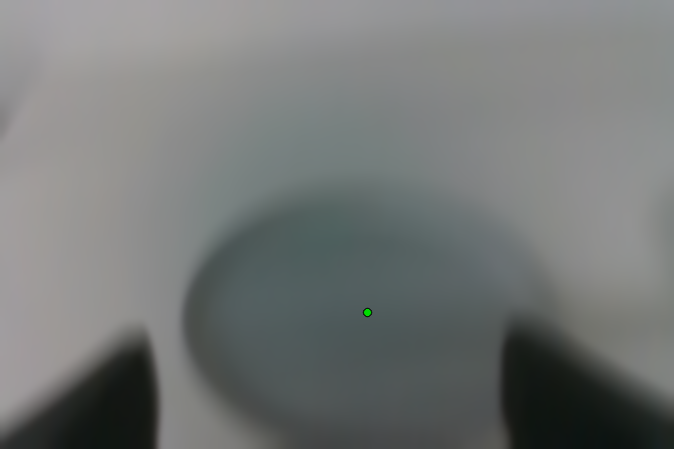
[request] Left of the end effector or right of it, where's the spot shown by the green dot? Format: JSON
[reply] {"answer": "right"}
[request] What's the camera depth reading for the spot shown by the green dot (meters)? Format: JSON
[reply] {"answer_m": 0.305}
